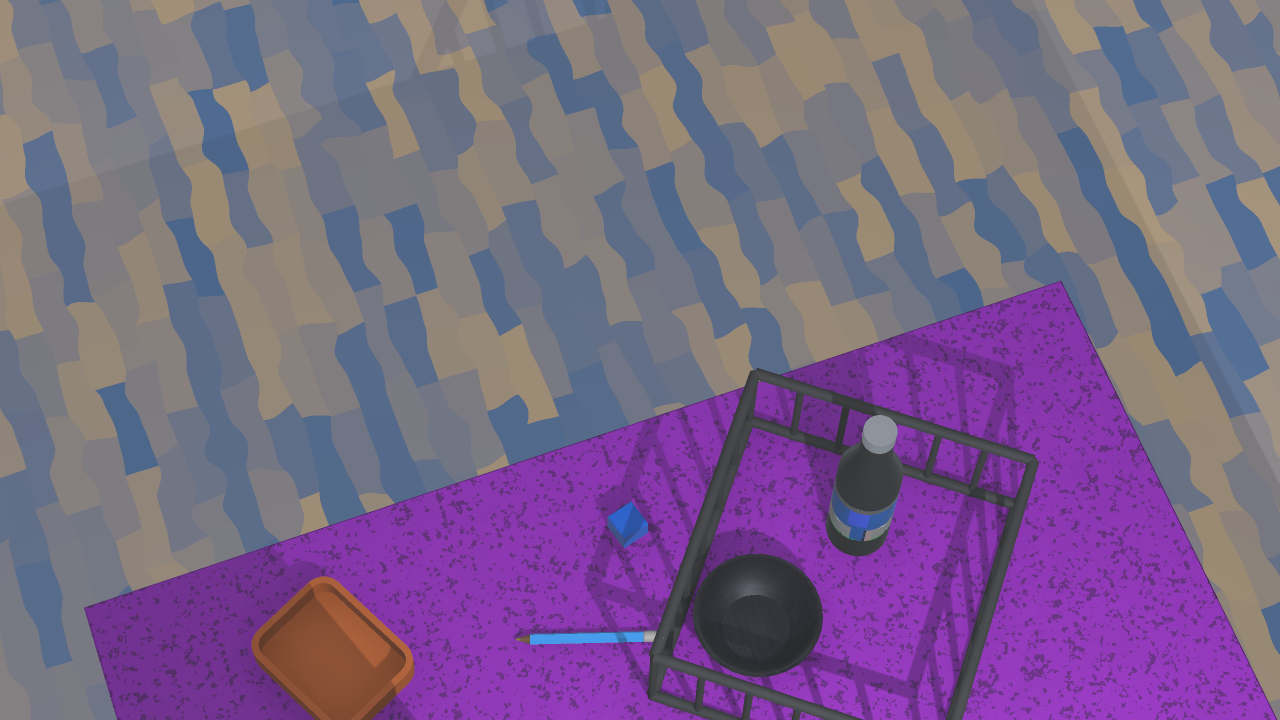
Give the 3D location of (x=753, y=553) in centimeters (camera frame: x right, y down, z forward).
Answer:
(10.8, 18.5, 246.5)

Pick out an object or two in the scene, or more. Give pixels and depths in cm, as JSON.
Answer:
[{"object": "bottle", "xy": [866, 490], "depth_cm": 233.0}, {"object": "tray", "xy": [333, 654], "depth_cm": 241.3}]

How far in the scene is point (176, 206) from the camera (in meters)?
3.431

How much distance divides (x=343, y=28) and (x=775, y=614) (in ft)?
4.666

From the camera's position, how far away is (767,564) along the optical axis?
2429 mm

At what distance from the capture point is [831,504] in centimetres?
241.8

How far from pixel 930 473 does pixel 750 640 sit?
0.787ft

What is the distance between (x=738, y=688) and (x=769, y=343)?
3.678 feet

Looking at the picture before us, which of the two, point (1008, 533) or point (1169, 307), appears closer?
point (1008, 533)

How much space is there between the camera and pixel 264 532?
3236mm

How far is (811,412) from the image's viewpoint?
99.55 inches

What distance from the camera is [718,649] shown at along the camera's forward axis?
7.903 ft

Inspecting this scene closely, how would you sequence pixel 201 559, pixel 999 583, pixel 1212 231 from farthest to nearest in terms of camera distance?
pixel 1212 231 > pixel 201 559 > pixel 999 583

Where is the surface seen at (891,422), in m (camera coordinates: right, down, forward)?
(0.221, 0.055, 2.272)

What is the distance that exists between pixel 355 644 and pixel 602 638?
232 millimetres

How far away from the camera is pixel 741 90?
351.9 centimetres

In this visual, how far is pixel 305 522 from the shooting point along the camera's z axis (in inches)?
127.64
